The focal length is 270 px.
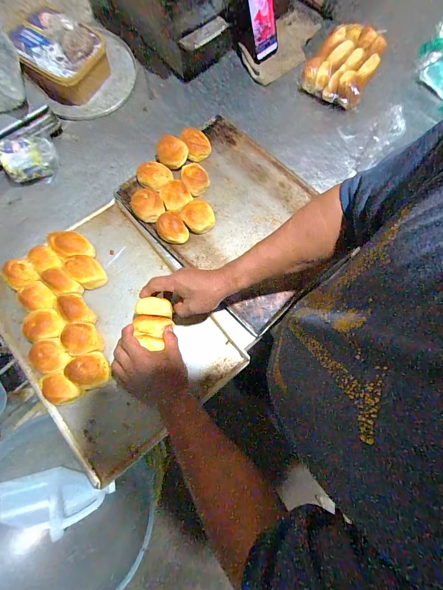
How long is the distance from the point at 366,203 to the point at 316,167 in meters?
0.370

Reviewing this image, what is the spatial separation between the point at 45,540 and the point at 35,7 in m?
1.254

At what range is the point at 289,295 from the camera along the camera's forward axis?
542 millimetres

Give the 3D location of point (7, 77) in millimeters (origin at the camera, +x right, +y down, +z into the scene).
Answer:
(-390, -399, 517)

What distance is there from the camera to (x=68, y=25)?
0.627 metres

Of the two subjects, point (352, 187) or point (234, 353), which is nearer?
point (352, 187)

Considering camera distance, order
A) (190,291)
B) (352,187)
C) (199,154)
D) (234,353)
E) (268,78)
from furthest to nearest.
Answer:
(268,78) → (199,154) → (234,353) → (190,291) → (352,187)

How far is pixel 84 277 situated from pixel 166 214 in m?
0.201

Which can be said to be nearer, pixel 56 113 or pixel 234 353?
pixel 234 353

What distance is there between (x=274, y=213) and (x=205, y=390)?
15.86 inches

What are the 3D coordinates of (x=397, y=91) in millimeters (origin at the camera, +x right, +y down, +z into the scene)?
(516, -593, 796)

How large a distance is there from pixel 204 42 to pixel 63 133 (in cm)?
39.2

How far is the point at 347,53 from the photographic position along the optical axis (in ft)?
2.158

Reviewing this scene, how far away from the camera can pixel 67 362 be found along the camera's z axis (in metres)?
0.475

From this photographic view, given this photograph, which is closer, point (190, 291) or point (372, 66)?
point (190, 291)

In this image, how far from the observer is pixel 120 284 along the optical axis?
21.67 inches

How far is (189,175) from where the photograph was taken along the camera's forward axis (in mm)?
596

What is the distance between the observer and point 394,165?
0.300 metres

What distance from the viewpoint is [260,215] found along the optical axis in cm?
60.7

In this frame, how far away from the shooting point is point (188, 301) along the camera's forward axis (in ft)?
1.449

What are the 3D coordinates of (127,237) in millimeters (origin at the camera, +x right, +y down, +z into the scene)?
(-195, -118, 574)

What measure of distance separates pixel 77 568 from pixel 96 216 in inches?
33.00

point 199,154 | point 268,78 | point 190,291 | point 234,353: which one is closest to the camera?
point 190,291
